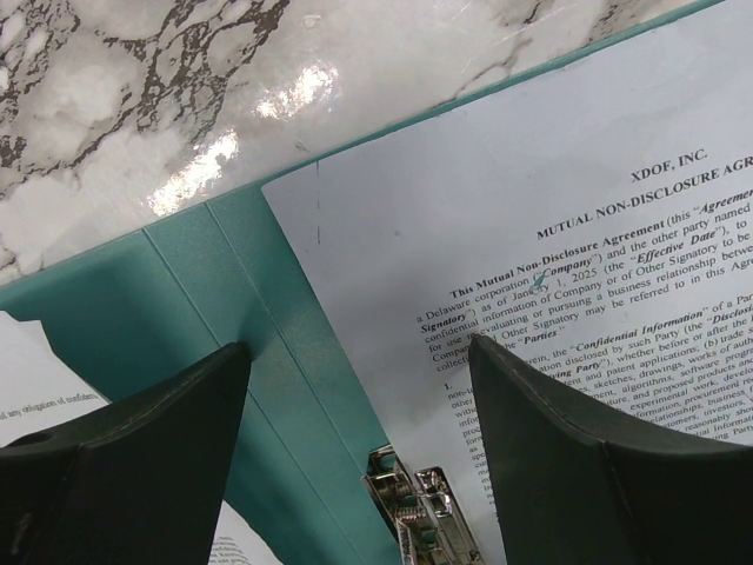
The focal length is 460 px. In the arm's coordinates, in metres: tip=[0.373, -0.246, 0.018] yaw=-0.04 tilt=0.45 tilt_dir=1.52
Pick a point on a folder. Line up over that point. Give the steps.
Folder: at (212, 294)
Spot straight below the gripper: (359, 345)
Error right in the image ≈ -0.046 m
Error up in the image ≈ 0.018 m
Image right, in the arm's axes = (cos(yaw), sin(yaw)) = (cos(-0.04), sin(-0.04)) = (0.999, -0.040)
Image up, in the arm's axes = (-sin(yaw), cos(yaw)) = (0.040, 0.999)
Move = error right * image right + error up * image up = -0.046 * (0.999, -0.040) + 0.018 * (0.040, 0.999) = (-0.045, 0.020) m
Goal = tip + move = (0.373, -0.246) + (-0.045, 0.020) = (0.328, -0.226) m
Distance to move = sqrt((-0.045)^2 + 0.020^2) = 0.049 m
Lined up to begin with (within 0.02 m)? 0.049 >= 0.02, so no
